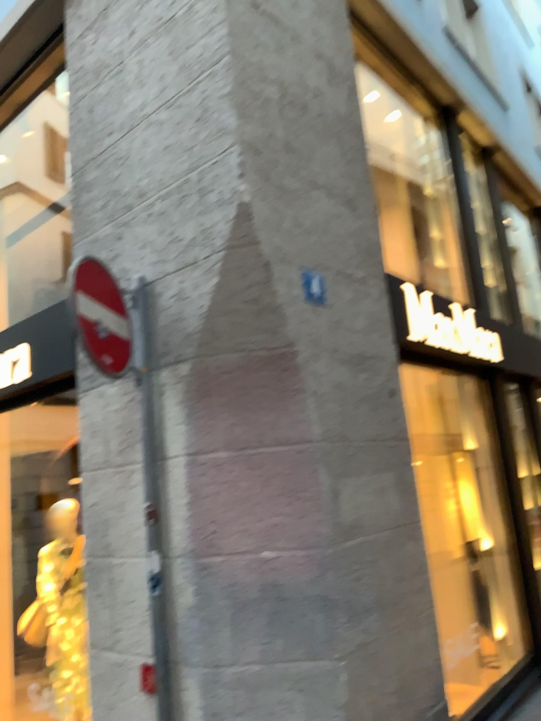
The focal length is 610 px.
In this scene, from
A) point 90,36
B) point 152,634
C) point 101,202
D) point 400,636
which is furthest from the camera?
point 90,36

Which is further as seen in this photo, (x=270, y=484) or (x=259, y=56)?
(x=259, y=56)

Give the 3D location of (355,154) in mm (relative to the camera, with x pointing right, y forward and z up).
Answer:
(531, 3758, 1226)

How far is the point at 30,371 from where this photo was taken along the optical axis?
370 cm

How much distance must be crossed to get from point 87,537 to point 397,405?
1.85 meters

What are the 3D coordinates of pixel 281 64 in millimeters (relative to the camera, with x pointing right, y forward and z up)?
(67, 3258, 1547)

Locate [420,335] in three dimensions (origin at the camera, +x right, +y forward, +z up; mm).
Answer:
(1019, 4105, 119)

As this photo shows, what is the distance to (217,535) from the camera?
2.66 m

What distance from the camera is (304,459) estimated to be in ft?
8.84

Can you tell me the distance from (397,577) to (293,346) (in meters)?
1.34

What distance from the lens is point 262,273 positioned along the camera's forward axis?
8.94 ft

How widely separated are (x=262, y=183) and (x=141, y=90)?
3.03 ft

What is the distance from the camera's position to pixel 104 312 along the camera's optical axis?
107 inches

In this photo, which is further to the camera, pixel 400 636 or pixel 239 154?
pixel 400 636

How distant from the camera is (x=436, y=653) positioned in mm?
3359

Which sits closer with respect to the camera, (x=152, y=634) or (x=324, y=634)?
(x=324, y=634)

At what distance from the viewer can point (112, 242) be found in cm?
324

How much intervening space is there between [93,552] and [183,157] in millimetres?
2022

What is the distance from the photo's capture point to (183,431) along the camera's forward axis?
2768mm

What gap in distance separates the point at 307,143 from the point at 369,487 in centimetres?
187

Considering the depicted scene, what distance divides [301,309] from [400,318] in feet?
4.06

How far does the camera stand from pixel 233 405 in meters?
2.75

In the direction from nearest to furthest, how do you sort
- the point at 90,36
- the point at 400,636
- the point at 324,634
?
the point at 324,634, the point at 400,636, the point at 90,36
